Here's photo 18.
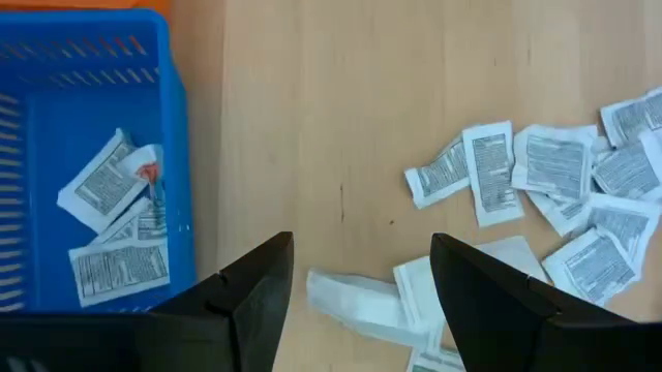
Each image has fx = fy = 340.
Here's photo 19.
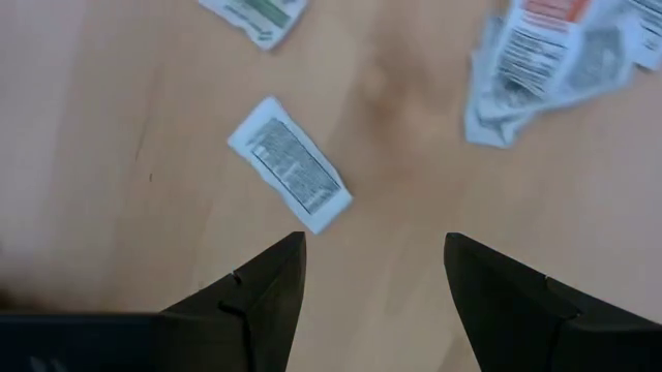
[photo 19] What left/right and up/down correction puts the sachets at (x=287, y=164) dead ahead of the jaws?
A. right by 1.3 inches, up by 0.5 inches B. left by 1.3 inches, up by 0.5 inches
B.

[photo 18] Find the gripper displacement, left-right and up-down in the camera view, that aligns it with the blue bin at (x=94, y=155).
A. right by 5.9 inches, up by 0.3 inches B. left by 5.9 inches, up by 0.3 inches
B.

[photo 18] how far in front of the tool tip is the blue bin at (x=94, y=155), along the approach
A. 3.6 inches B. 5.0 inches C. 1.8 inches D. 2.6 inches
A.

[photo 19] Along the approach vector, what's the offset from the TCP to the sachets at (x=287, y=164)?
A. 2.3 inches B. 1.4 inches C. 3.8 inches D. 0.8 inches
A.

